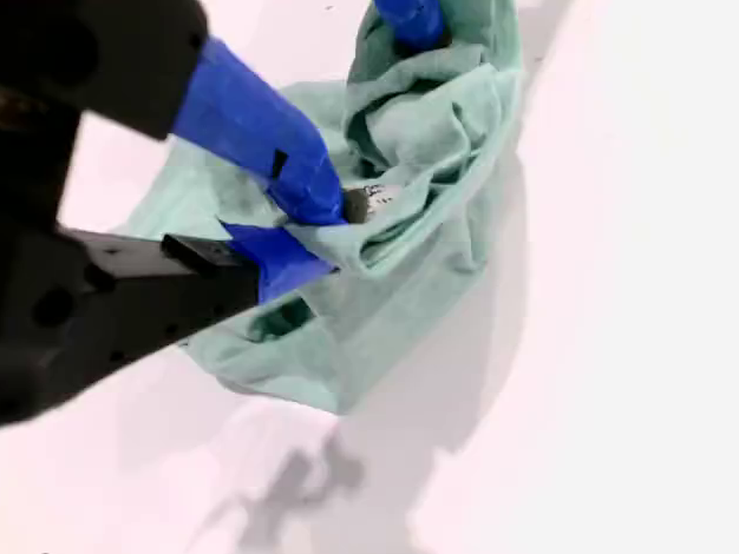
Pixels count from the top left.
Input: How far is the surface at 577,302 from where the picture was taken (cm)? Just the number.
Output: 15.6
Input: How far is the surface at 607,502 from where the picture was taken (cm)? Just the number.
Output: 14.4
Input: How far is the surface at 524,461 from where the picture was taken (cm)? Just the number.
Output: 15.7
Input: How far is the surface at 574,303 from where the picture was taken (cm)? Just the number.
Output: 15.7
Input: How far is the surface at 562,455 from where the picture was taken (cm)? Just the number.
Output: 15.2
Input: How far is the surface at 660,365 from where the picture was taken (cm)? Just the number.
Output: 14.1
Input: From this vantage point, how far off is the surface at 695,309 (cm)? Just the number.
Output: 13.9
